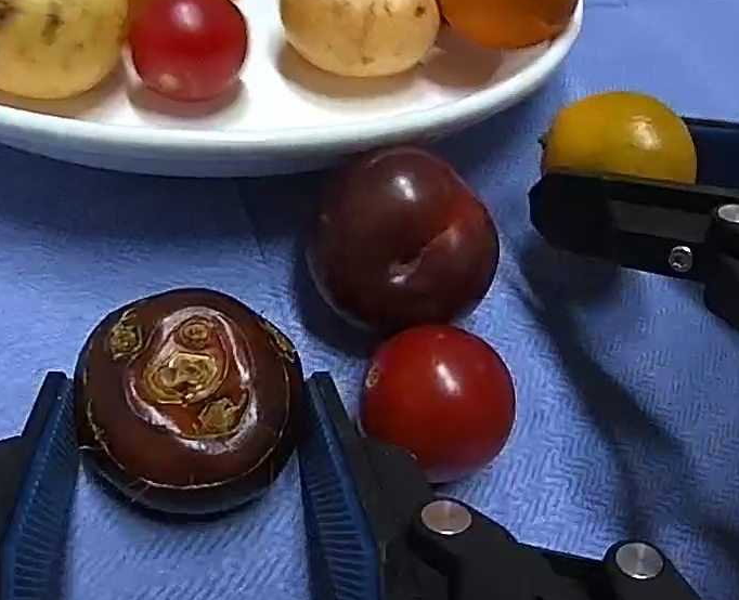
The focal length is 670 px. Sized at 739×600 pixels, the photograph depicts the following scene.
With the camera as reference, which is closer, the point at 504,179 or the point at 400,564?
the point at 400,564

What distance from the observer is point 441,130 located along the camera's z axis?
14.3 centimetres

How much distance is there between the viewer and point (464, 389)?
0.12 metres

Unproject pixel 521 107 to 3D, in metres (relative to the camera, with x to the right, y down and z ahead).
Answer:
(0.052, -0.061, 0.210)

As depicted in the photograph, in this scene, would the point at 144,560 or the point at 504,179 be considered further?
the point at 504,179

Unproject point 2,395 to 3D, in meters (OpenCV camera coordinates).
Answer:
(-0.075, 0.022, 0.123)

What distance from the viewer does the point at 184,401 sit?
10.5 cm

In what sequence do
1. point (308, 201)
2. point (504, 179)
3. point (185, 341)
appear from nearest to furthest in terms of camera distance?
point (185, 341), point (308, 201), point (504, 179)

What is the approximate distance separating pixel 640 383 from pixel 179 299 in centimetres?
11.5

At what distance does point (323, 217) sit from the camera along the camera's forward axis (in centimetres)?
13.0

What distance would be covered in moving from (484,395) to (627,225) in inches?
1.74

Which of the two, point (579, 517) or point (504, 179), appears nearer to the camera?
point (579, 517)

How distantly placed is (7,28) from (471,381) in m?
0.13

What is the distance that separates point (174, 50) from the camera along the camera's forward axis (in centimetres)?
15.0

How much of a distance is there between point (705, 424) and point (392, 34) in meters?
0.13

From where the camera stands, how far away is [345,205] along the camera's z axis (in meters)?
0.13

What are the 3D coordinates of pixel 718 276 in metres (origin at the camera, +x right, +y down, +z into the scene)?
(0.067, -0.002, 0.113)

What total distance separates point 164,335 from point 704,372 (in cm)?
14.0

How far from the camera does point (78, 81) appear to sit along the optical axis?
14.5 cm

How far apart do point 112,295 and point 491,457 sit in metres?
0.09

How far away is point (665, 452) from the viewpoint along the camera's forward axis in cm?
15.0

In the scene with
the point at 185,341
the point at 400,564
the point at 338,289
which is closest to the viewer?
the point at 400,564

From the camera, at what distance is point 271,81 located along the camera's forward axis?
0.591ft
